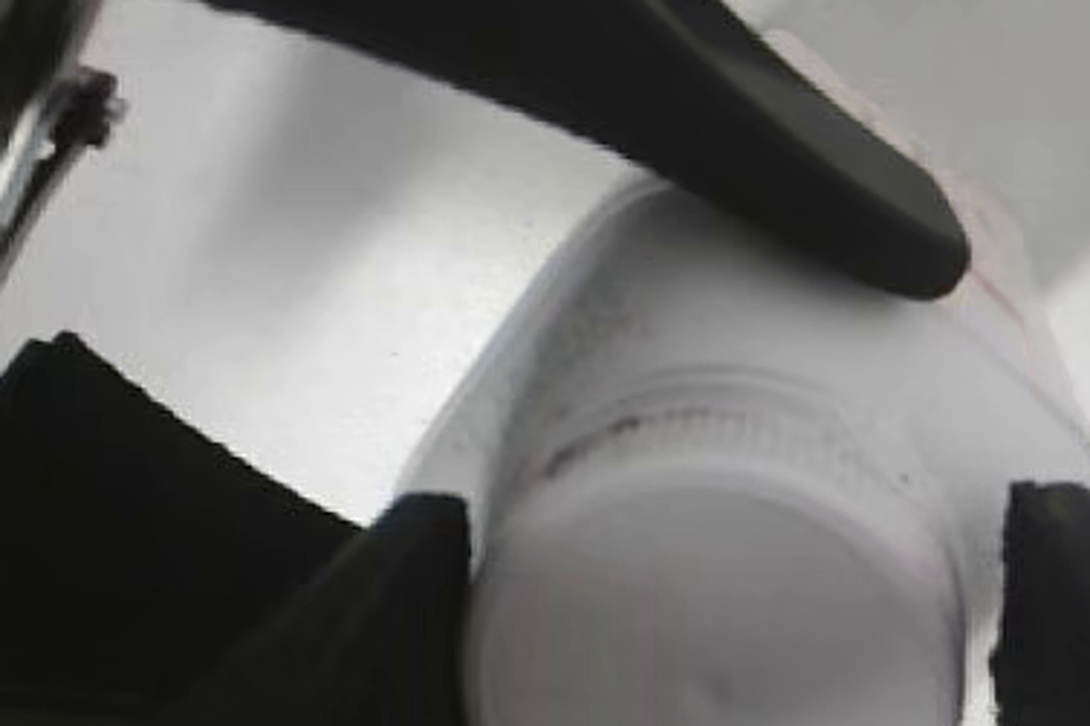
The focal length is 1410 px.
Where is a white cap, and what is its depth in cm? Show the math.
Location: (718, 620)
Edges: (469, 650), (961, 650)
Span in the image = 961 - 469 = 492 px
Actual span ≈ 3.7 cm
Depth = focal length * actual span / span in the image = 1410 * 3.7 / 492 = 10.6 cm
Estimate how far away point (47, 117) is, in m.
0.121
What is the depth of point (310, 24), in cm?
9.5
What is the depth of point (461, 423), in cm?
13.5
